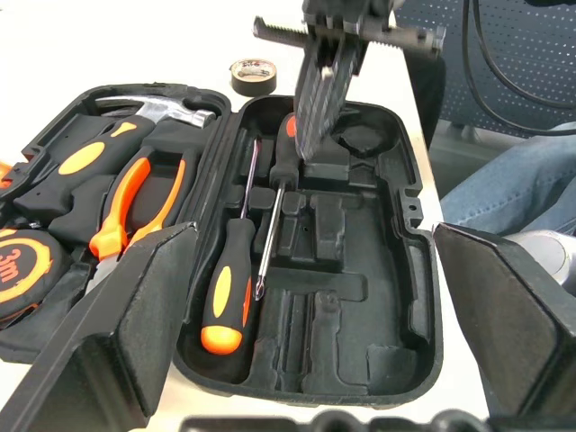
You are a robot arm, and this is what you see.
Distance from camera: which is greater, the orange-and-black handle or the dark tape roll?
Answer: the dark tape roll
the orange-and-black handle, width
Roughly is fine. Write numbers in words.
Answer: two centimetres
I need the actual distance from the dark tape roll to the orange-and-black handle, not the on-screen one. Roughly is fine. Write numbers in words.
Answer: twenty-seven centimetres
